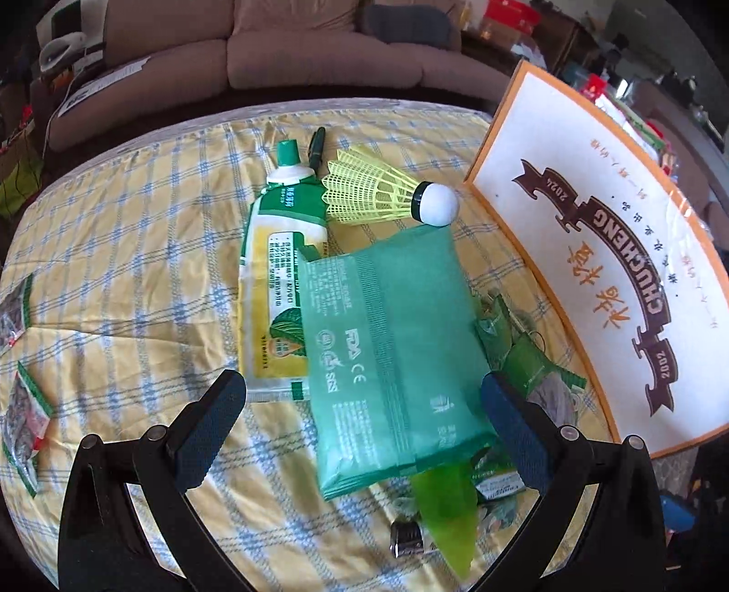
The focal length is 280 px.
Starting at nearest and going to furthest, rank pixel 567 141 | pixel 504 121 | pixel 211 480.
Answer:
pixel 211 480
pixel 567 141
pixel 504 121

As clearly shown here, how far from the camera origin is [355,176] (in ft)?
0.541

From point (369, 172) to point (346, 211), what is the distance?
30 mm

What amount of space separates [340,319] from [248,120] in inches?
10.96

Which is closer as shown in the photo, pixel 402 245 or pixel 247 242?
pixel 402 245

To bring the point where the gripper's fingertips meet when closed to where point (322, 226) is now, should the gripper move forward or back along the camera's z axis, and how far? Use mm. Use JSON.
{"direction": "forward", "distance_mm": 49}

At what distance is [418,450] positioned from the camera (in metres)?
0.101

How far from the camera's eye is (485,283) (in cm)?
20.4

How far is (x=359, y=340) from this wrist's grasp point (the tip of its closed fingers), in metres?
0.018

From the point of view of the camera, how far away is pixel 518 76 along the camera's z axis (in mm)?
156

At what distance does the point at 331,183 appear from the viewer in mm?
171

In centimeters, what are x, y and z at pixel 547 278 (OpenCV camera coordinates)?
(16.2, -1.4, 20.7)

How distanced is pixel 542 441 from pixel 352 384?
77 millimetres

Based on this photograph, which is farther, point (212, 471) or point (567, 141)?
point (567, 141)

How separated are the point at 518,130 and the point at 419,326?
0.200 meters

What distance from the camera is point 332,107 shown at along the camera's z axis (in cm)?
31.7

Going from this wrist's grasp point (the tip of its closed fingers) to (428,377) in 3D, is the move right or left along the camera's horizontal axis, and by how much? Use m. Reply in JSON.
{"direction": "right", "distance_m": 0.028}

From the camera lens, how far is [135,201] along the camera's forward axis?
0.180 m

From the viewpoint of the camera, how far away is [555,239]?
19.0 cm

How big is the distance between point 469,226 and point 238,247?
0.191 metres

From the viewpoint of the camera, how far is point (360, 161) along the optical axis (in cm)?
16.6

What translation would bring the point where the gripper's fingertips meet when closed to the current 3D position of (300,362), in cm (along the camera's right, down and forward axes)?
(-3.2, 0.1, 1.2)

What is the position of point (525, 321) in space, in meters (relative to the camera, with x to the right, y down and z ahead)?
(0.127, 0.021, 0.192)

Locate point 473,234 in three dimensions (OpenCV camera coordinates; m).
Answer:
(0.098, -0.053, 0.230)

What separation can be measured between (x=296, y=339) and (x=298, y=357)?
11 millimetres

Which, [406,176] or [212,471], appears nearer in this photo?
[212,471]

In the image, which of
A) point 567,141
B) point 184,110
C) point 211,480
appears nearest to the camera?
point 211,480
